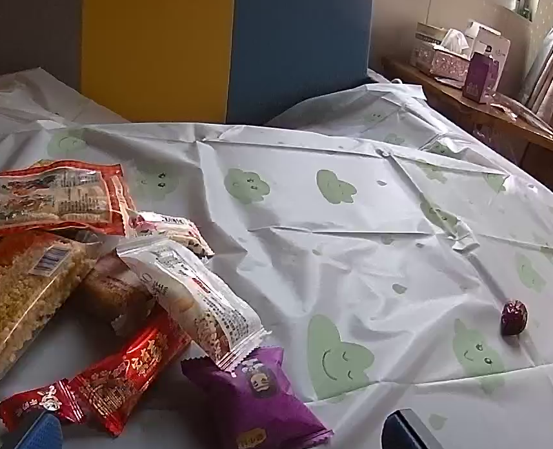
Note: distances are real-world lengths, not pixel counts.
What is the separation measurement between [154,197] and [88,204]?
0.299 ft

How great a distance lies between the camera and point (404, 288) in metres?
0.308

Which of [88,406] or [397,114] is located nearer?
[88,406]

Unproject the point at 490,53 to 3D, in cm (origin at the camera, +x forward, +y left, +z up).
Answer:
(111.1, -72.7, 59.7)

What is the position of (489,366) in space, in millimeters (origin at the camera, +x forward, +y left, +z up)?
(252, -162, -96)

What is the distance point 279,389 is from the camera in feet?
0.581

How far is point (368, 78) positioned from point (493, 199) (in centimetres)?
64.2

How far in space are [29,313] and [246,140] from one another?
35.1cm

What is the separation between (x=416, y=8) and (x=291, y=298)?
1.377 meters

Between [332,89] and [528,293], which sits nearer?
[528,293]

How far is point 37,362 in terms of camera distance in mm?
186

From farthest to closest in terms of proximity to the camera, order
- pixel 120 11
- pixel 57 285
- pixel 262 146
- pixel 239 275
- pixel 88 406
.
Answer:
pixel 120 11 > pixel 262 146 > pixel 239 275 > pixel 57 285 > pixel 88 406

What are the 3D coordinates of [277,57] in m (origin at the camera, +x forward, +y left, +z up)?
(0.960, -0.015, 0.432)

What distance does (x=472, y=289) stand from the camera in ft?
1.066

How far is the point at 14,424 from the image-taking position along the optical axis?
144 millimetres

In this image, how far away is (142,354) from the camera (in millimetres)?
184

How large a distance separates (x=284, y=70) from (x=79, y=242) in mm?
871

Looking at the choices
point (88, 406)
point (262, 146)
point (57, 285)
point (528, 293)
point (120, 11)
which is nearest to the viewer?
point (88, 406)

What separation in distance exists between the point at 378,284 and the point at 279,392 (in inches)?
6.05

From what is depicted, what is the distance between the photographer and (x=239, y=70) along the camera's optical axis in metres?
0.955

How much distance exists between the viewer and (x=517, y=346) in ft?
0.903

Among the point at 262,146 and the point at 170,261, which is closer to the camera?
the point at 170,261

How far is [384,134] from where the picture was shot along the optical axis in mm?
817
